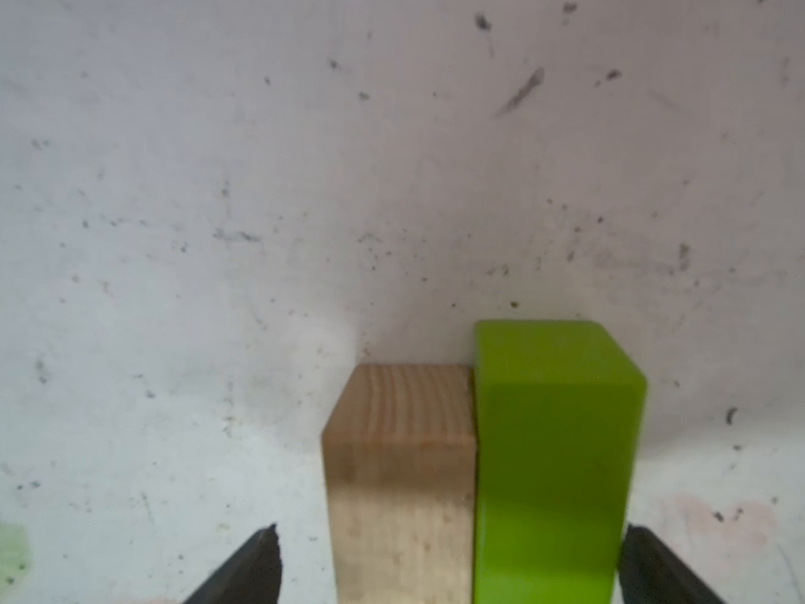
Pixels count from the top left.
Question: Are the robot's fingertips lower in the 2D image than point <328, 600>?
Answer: no

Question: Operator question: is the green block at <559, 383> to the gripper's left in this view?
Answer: no

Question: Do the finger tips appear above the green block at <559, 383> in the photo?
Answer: no

